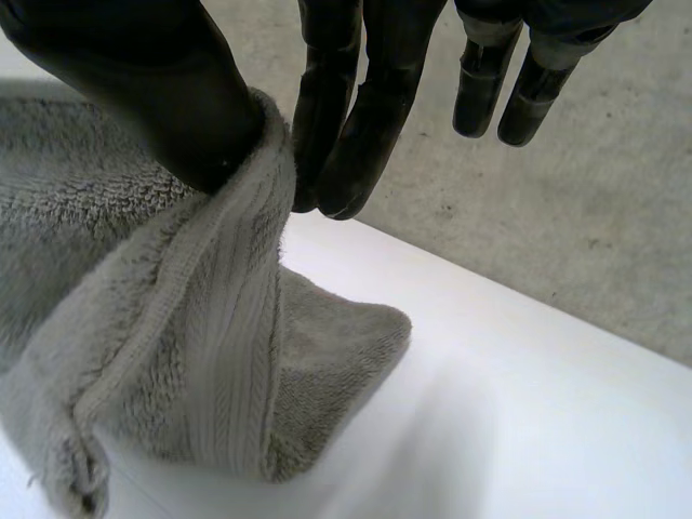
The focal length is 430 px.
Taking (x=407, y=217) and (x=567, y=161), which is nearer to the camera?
(x=567, y=161)

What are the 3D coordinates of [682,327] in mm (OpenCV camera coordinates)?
(440, 92, 545)

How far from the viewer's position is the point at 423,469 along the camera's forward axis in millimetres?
342

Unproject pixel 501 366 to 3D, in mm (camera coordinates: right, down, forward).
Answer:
(168, 116, 449)

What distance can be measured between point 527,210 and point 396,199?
0.644 feet

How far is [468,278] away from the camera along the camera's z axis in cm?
61.4

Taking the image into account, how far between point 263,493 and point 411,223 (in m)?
0.468

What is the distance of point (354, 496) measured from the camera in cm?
31.4

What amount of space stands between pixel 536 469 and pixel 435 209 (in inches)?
15.58

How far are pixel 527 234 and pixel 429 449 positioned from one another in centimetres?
36.8

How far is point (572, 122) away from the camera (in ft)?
1.807

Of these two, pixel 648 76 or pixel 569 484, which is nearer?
pixel 569 484

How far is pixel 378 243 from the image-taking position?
2.120 feet

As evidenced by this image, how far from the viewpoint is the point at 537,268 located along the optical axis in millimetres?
610

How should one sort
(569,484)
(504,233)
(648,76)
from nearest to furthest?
(569,484), (648,76), (504,233)

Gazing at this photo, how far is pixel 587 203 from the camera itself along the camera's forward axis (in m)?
0.563

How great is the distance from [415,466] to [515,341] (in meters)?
0.220

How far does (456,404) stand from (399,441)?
72 millimetres

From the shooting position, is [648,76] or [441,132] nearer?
[648,76]

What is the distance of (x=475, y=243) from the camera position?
643 millimetres

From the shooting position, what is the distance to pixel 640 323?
22.25 inches

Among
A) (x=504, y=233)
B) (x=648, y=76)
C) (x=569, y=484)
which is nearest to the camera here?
(x=569, y=484)

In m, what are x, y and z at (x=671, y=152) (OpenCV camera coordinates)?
(0.399, -0.125, 0.510)
